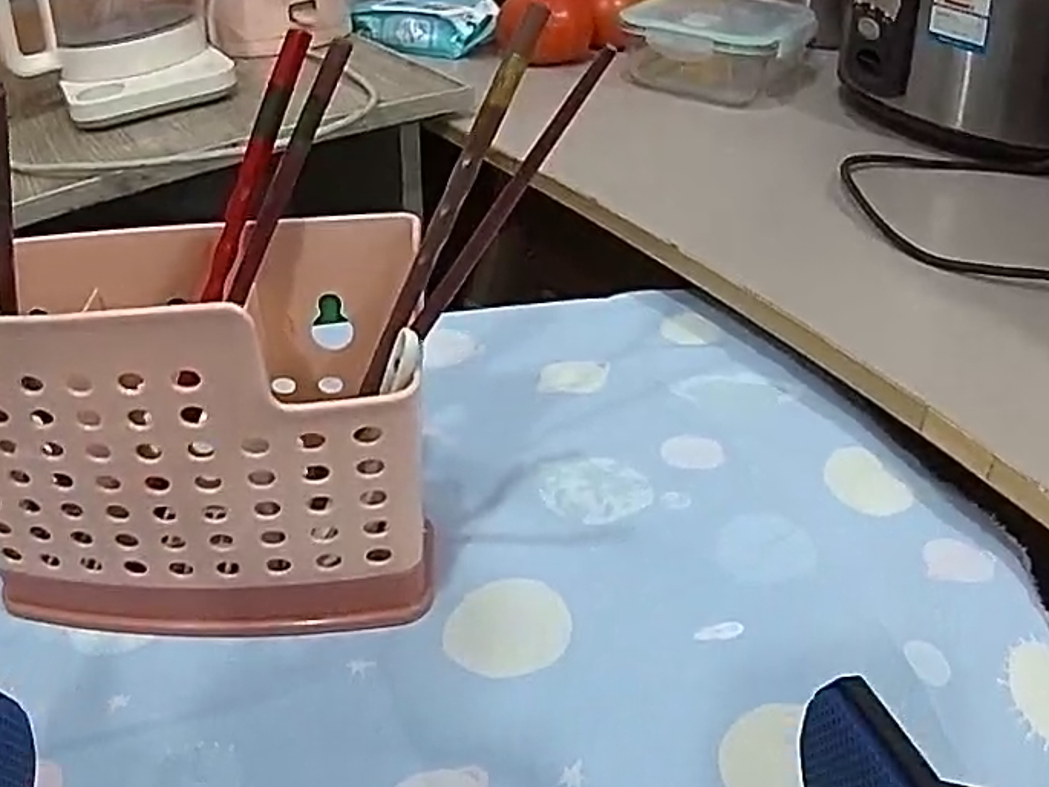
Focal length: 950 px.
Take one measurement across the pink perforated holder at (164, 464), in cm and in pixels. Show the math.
True span ≈ 16.0 cm
Opposite edges: (155, 229), (177, 632)
Span in the image = √((177 − 155)² + (632 − 229)²) = 404 px
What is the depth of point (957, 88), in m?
0.63
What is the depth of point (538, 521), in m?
0.41
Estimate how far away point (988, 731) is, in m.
0.30
